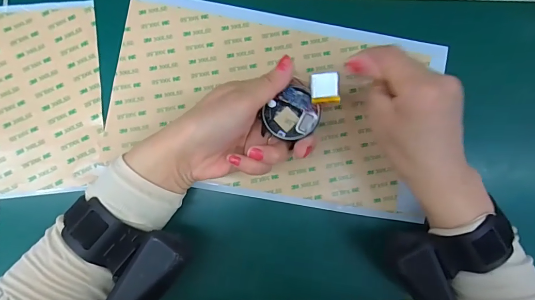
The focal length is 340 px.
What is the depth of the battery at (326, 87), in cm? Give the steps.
Endpoints: (325, 72), (325, 103)
True span: about 2.3 cm
Apparent span = 103 - 72 = 31 px
Distance from the camera = focal length * true span / apparent span = 340 * 2.3 / 31 = 25.2 cm
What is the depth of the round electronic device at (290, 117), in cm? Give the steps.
Endpoints: (260, 113), (320, 113)
True span: about 4.7 cm
Apparent span = 320 - 260 = 60 px
Distance from the camera = focal length * true span / apparent span = 340 * 4.7 / 60 = 26.6 cm
